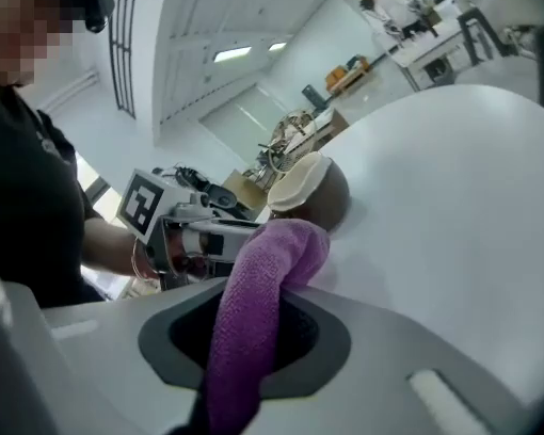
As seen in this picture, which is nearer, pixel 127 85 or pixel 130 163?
pixel 127 85

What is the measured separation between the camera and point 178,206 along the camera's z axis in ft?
0.484

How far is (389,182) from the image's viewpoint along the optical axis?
0.164m

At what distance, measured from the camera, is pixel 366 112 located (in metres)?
2.168

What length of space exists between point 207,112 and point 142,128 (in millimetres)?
1560

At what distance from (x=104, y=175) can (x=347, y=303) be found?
3.686m

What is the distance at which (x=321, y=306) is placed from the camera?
0.071 meters

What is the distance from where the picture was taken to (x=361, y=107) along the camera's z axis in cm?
241.2

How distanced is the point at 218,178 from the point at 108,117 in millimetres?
2715

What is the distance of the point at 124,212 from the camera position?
132 millimetres

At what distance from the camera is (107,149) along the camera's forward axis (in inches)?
76.37

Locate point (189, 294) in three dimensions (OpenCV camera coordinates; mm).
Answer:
(-41, 40, 72)

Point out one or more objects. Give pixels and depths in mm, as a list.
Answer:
- purple cloth (250, 317): 72 mm
- mug (326, 198): 174 mm

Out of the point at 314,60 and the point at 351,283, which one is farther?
the point at 314,60

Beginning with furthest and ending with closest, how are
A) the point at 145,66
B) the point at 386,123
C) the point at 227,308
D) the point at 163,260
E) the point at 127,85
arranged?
1. the point at 127,85
2. the point at 145,66
3. the point at 386,123
4. the point at 163,260
5. the point at 227,308

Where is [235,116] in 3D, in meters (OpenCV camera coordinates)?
(-0.896, -2.580, 3.581)

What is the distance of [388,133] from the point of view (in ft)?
0.679

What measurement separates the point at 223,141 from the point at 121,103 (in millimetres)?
2355
